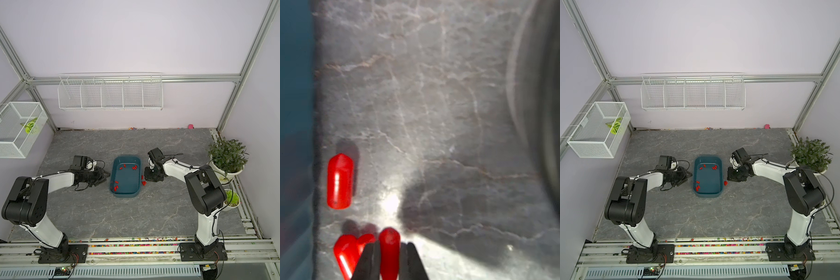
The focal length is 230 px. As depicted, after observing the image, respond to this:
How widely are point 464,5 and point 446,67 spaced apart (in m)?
0.019

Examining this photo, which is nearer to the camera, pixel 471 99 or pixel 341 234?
pixel 471 99

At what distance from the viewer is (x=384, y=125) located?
98 millimetres

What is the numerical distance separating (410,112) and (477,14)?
40 millimetres

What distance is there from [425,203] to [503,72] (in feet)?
0.186

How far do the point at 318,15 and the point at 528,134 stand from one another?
0.093 m

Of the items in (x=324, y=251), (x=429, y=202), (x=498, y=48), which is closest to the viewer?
(x=498, y=48)

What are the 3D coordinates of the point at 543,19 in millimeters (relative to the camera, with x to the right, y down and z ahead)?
(37, -35, 76)

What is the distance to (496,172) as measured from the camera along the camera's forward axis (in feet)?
0.301

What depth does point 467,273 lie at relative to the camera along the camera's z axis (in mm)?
106

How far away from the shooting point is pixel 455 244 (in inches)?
4.09

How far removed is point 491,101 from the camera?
8.6 cm

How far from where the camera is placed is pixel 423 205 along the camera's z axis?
10.3 centimetres

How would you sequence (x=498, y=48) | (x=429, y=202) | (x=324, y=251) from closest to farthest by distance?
(x=498, y=48) < (x=429, y=202) < (x=324, y=251)

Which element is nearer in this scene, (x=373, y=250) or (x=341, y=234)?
(x=373, y=250)

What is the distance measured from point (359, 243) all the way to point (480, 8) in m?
0.104

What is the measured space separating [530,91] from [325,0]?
0.085 meters

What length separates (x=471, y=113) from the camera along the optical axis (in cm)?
8.8

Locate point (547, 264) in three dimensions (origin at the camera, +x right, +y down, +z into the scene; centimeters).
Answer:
(4.5, 4.2, 9.6)

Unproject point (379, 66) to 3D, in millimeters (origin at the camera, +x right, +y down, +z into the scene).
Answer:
(-16, -28, 92)

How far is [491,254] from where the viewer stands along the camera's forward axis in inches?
3.97

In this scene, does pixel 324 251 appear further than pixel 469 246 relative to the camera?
Yes

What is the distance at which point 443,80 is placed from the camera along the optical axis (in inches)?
3.45
